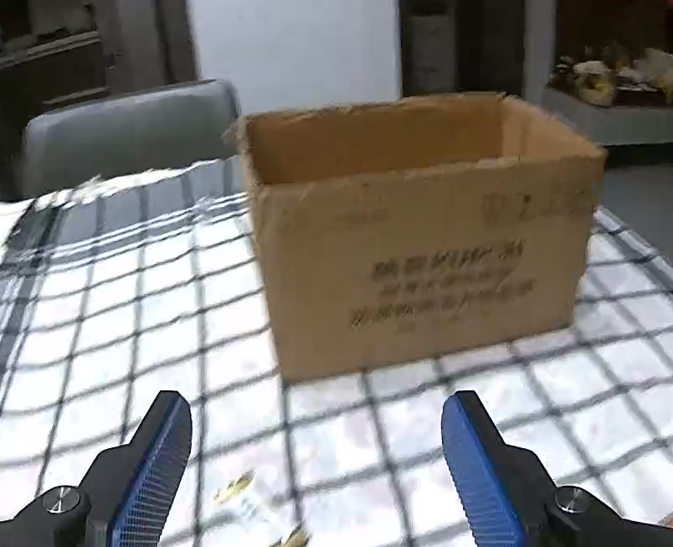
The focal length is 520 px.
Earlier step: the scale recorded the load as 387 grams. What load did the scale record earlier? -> 387 grams
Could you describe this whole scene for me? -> An open brown cardboard box with dark printing sits on a table covered with a white and dark checked cloth. A small white and gold item lies in front of it, between two black and blue gripper fingers. Behind the table are a grey chair and a dim room.
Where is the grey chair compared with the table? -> The grey chair is at the far side of the table, behind it and to the left.
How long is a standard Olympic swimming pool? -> 50 metres
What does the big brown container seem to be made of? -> Corrugated cardboard
74 centimetres: is the checked tablecloth at (x=120, y=319) farther than that from the camera? -> No
